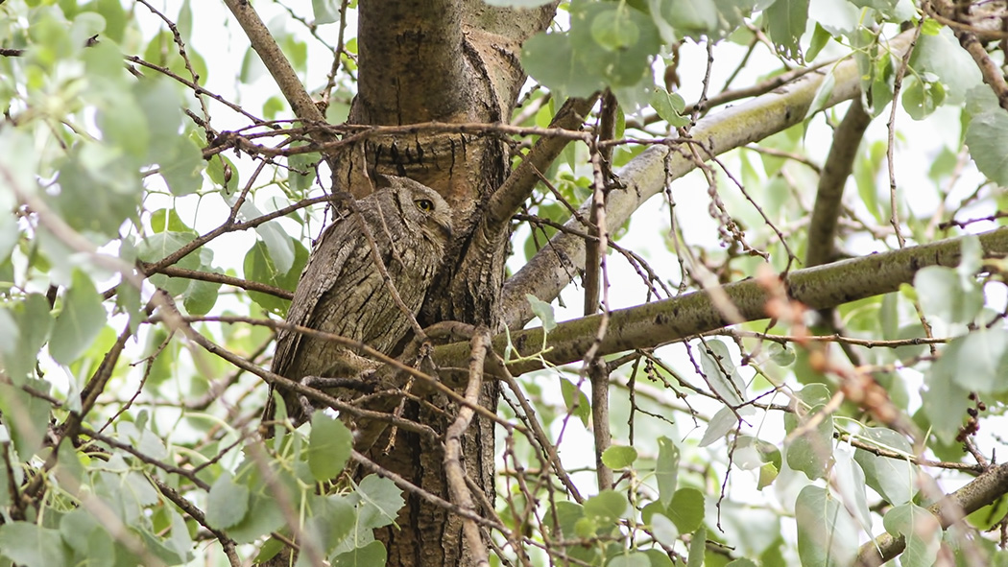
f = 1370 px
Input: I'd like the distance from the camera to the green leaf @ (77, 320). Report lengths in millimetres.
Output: Approximately 656 mm.
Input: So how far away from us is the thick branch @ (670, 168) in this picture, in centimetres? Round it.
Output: Approximately 100 cm.
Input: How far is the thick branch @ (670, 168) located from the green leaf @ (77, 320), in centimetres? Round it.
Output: Approximately 49 cm.
